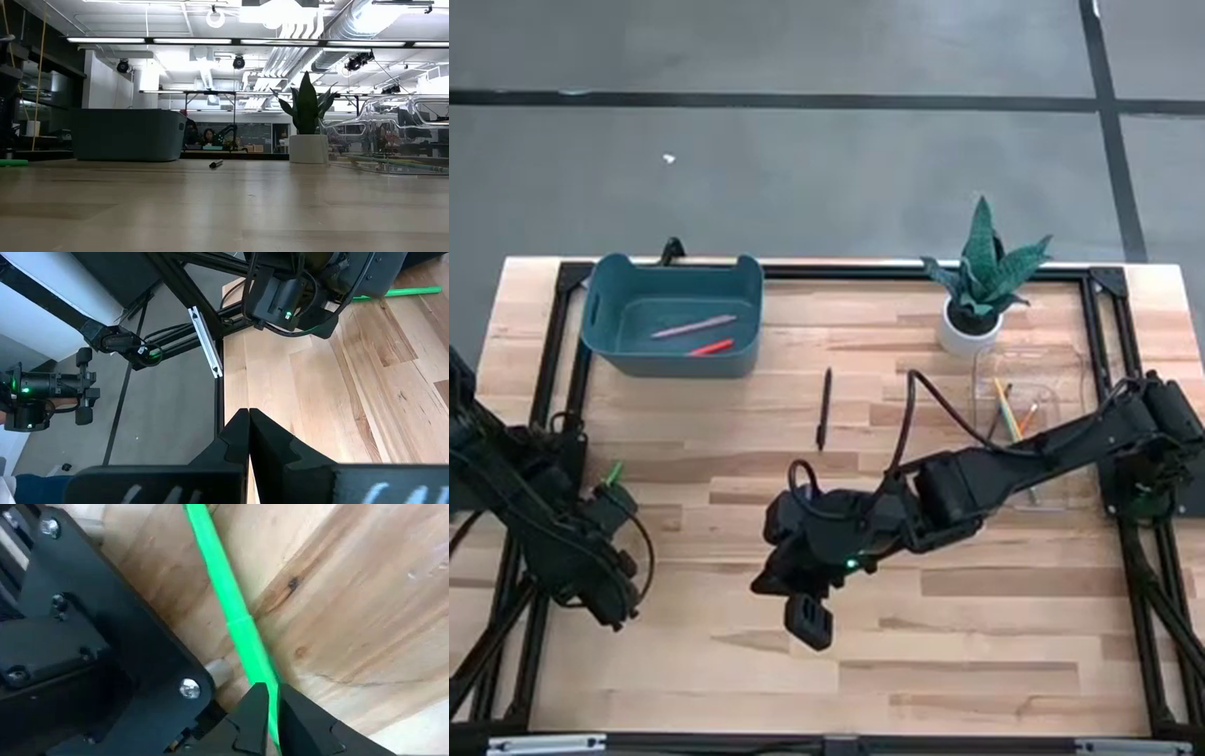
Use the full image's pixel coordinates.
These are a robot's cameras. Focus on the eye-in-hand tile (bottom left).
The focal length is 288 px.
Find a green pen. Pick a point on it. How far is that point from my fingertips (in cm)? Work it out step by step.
Where the fingertips would meet: pixel (276, 697), depth ≈ 11.0 cm
Green pen: pixel (229, 610), depth ≈ 12.2 cm
Forward = object depth - fingertip depth = 12.2 - 11.0 = 1.2 cm
Right of the fingertips ≈ -1.9 cm
Down from the fingertips ≈ -3.5 cm
Distance = √(forward² + right² + down²) = √(1.2² + (-1.9)² + (-3.5)²) = 4.2 cm
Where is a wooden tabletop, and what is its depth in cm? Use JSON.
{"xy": [390, 619], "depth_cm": 10.6}
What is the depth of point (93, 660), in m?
0.121
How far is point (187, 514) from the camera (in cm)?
12.3
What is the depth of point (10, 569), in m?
0.188
